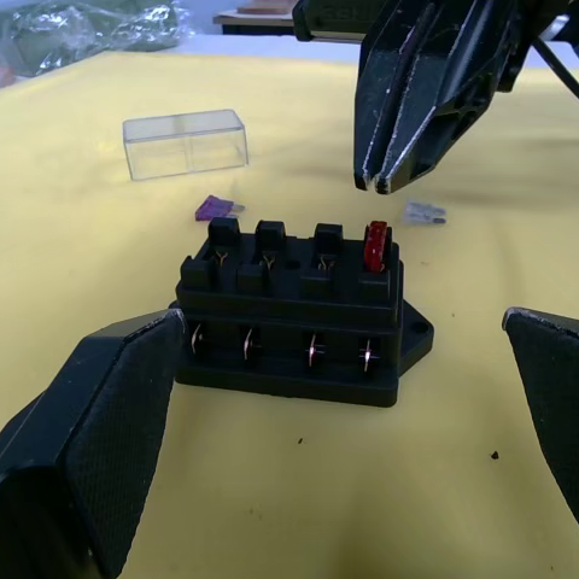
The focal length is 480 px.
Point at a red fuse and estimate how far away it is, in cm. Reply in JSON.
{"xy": [375, 245], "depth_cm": 12.6}
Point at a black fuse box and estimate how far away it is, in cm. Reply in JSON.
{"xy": [294, 316], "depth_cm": 13.0}
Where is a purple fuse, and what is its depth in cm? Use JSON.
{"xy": [215, 206], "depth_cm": 22.6}
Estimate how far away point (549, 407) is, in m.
0.086
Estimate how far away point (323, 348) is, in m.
0.133
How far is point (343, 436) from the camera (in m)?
0.124
